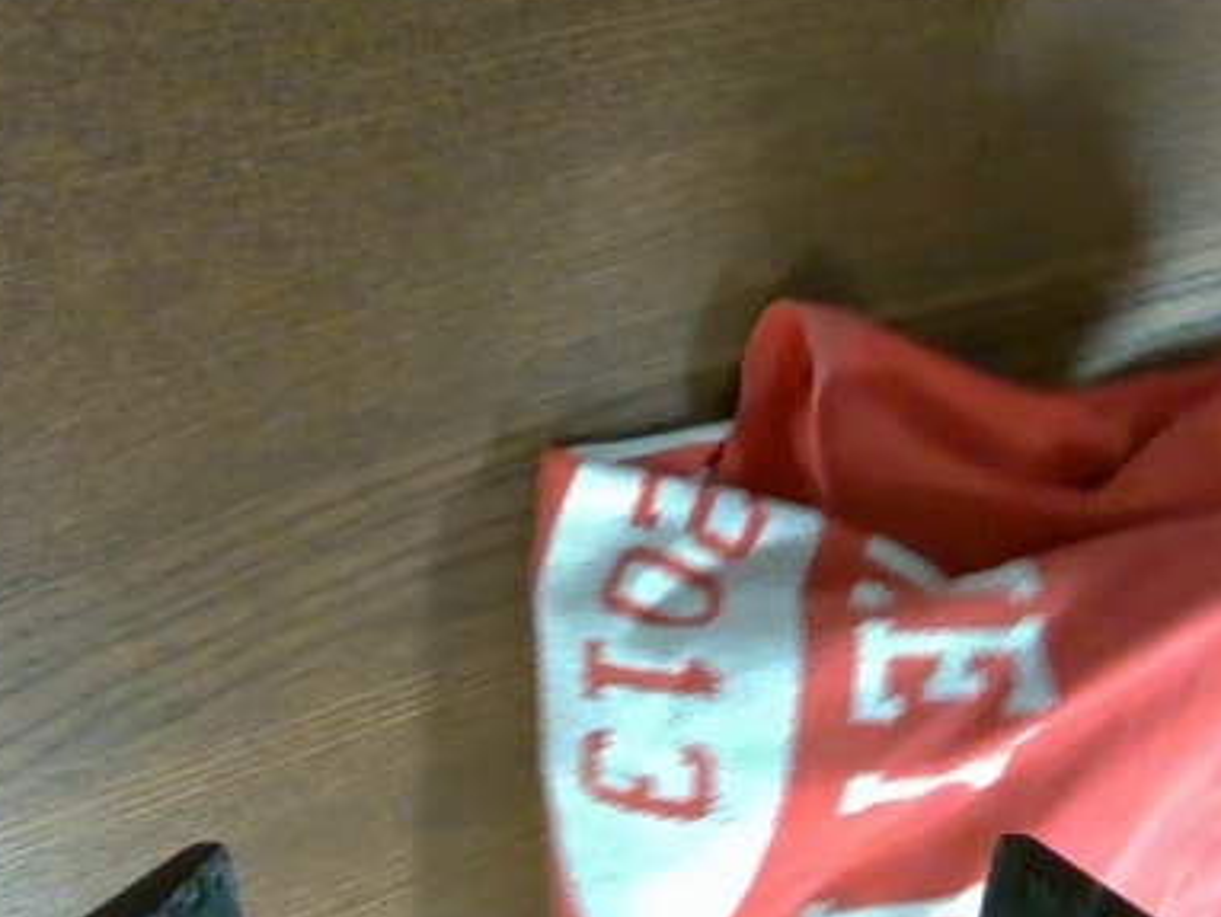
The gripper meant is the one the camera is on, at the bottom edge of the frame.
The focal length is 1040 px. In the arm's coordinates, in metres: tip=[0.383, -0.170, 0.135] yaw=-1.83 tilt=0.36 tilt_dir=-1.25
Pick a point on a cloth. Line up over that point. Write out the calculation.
Cloth: at (954, 608)
Going straight down, the gripper lands at: (415, 518)
Offset right in the image ≈ 0.106 m
Offset up in the image ≈ -0.015 m
Image right, in the arm's axes = (cos(yaw), sin(yaw)) = (cos(-1.83), sin(-1.83)) = (-0.256, -0.967)
Image up, in the arm's axes = (-sin(yaw), cos(yaw)) = (0.967, -0.256)
Move = offset right · image right + offset up · image up = 0.106 · (-0.256, -0.967) + (-0.015) · (0.967, -0.256) = (-0.042, -0.099) m
Target = tip + move = (0.383, -0.170) + (-0.042, -0.099) = (0.341, -0.269) m
Distance to move = √((-0.042)² + (-0.099)²) = 0.108 m
Lined up already (within 0.02 m)? 0.108 ≥ 0.02, so no
